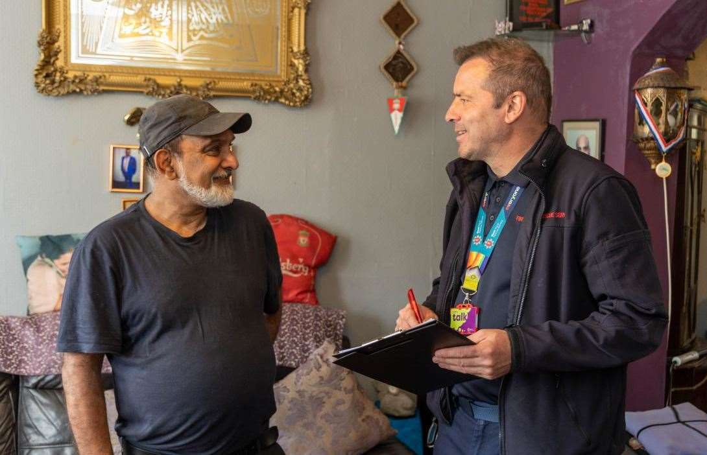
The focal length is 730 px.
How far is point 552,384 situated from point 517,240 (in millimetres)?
337

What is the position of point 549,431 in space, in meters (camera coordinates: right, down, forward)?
(0.44, 0.46, 1.64)

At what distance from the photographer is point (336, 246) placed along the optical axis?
360 centimetres

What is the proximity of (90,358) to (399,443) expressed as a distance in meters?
1.79

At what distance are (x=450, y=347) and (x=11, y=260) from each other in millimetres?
2343

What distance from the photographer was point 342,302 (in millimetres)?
3619

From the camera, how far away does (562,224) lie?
1.66 m

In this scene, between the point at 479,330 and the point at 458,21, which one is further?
the point at 458,21

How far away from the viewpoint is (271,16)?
11.3 feet

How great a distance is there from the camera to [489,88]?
1.86 meters

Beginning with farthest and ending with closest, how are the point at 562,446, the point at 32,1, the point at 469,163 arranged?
the point at 32,1 > the point at 469,163 > the point at 562,446

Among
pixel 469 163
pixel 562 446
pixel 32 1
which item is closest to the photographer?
pixel 562 446

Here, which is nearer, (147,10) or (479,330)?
(479,330)

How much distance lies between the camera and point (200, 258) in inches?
72.9

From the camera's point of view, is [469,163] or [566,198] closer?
[566,198]

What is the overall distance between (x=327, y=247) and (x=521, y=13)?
5.02 ft

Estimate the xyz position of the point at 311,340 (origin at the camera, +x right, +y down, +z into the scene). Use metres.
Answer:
(-0.19, 0.51, 3.30)

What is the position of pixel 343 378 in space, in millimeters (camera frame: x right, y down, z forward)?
(-44, 655, 3176)

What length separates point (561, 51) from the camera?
3.69 metres

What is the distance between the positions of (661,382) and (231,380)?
2.35 m

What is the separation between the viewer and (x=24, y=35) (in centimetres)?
316

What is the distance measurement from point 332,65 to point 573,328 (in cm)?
228

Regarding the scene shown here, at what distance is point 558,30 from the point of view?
11.6ft
